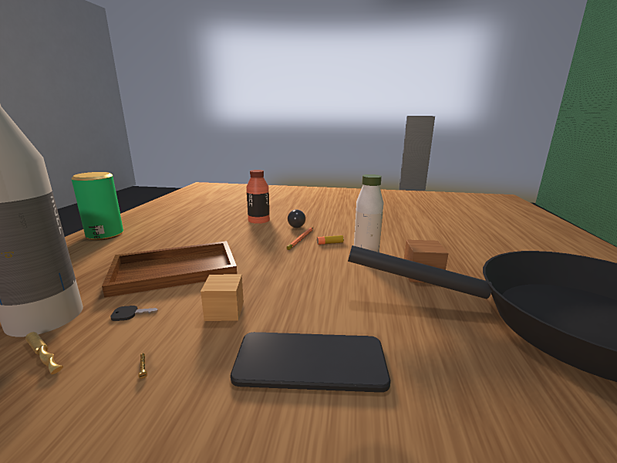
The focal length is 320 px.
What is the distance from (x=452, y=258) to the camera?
56.0cm

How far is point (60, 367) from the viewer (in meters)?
0.304

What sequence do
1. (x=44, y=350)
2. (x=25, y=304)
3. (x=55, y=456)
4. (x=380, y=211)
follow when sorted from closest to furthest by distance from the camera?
(x=55, y=456), (x=44, y=350), (x=25, y=304), (x=380, y=211)

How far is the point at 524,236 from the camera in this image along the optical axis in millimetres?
664

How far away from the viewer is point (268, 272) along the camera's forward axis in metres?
0.503

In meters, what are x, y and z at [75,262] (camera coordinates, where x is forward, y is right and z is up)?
(0.531, -0.383, -0.051)

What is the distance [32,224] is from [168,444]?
0.260m

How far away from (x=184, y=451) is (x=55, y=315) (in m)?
0.244

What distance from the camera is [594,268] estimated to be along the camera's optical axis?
0.452m

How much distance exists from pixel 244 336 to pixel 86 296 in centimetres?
24.6

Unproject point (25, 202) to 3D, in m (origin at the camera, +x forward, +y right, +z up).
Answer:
(0.324, -0.283, 0.029)

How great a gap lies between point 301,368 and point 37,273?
29.6 centimetres

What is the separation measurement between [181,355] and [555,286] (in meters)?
0.502

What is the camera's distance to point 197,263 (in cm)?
52.5

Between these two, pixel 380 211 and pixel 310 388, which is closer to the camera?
pixel 310 388

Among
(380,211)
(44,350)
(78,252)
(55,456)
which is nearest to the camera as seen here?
(55,456)

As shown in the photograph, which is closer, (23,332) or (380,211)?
(23,332)

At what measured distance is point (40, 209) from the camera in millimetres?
337

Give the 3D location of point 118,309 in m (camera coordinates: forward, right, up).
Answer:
(0.400, -0.235, -0.096)

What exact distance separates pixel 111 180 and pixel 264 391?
528 mm

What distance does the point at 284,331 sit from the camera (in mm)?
368

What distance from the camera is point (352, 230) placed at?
691 millimetres
